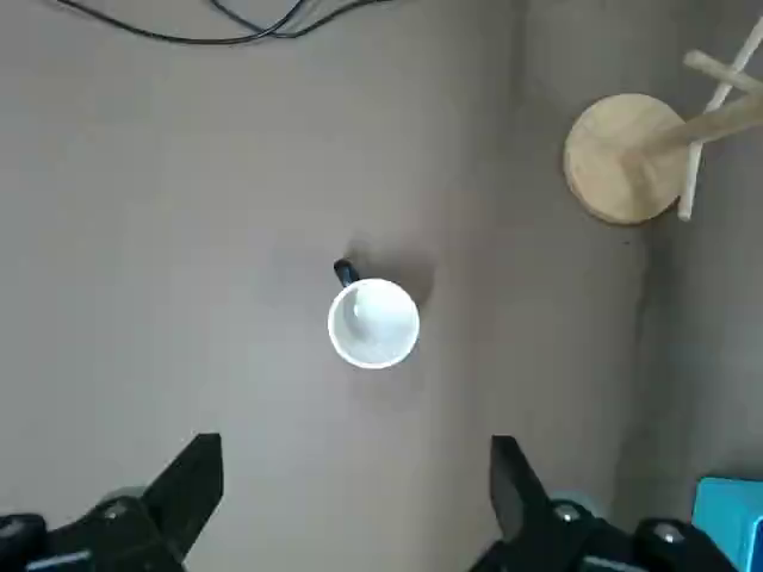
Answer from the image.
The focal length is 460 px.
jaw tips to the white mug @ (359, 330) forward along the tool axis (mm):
404
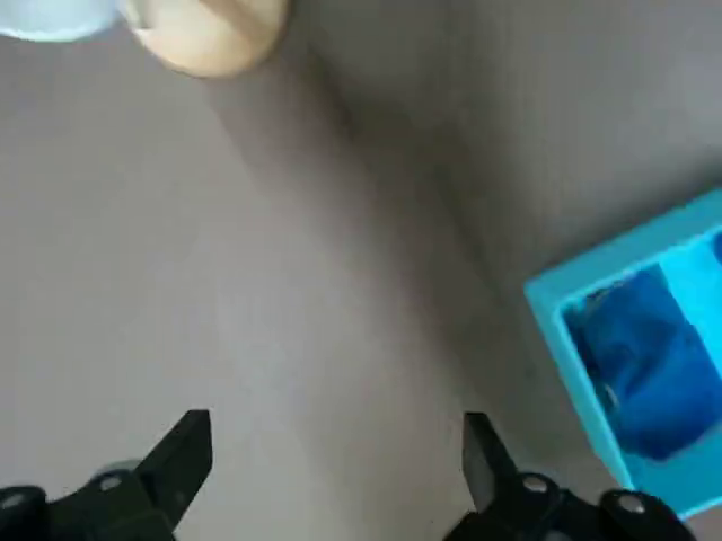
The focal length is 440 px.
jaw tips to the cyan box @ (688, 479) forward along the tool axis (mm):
252
